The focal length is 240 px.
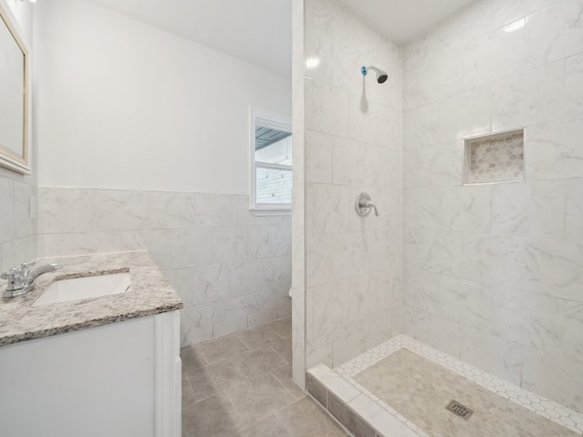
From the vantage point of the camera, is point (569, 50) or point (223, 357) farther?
point (223, 357)

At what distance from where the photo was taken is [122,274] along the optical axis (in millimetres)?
1319

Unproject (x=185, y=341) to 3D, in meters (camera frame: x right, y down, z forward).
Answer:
(-0.91, 1.05, 2.04)

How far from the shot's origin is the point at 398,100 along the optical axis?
1986 millimetres

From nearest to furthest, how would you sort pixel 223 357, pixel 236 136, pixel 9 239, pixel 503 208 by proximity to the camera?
pixel 9 239
pixel 503 208
pixel 223 357
pixel 236 136

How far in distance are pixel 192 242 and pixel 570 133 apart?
2559 millimetres

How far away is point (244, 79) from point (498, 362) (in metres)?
2.99

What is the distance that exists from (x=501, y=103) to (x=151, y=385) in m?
2.29

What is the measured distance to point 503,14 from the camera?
1472 millimetres

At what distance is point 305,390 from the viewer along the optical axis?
4.98ft

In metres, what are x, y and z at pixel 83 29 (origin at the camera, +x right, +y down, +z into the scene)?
(-1.46, -1.33, 1.66)

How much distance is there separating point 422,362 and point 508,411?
480mm

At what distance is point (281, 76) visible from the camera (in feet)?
8.37

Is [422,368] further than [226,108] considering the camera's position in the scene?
No

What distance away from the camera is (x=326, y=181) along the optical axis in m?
1.56

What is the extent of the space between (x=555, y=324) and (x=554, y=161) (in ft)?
2.95

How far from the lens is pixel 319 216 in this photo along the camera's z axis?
154cm

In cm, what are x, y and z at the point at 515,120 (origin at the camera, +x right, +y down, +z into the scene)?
(135, -59, 144)

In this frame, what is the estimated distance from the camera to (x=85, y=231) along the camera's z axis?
5.48ft

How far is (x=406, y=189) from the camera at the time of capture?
6.59 ft

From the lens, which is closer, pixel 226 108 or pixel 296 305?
pixel 296 305

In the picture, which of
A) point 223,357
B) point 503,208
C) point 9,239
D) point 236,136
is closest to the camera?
point 9,239

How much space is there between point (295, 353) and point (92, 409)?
44.2 inches
